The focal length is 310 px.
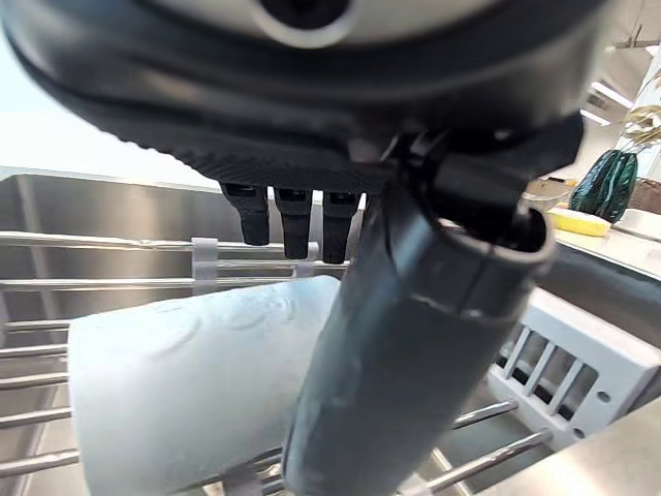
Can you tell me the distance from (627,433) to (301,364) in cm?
14.9

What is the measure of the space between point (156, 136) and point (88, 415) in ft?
0.290

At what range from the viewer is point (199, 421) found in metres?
0.106

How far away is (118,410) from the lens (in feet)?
0.323

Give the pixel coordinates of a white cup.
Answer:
[186,382]

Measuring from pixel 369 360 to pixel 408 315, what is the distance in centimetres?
1.2

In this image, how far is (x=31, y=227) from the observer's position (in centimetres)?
30.9

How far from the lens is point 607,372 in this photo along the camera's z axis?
190mm

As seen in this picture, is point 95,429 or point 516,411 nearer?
point 95,429

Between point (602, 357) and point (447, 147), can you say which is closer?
point (447, 147)

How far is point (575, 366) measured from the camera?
20.5 centimetres

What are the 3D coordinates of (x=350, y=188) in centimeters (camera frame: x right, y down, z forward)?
(0.1, -1.9, 8.3)

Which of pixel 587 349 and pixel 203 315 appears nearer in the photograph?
pixel 203 315

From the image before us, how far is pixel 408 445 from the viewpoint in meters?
0.070

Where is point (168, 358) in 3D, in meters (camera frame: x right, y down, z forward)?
(-0.062, 0.034, 0.110)

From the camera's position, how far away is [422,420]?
0.215 ft

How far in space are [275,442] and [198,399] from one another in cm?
3.3

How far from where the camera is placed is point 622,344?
0.197 meters
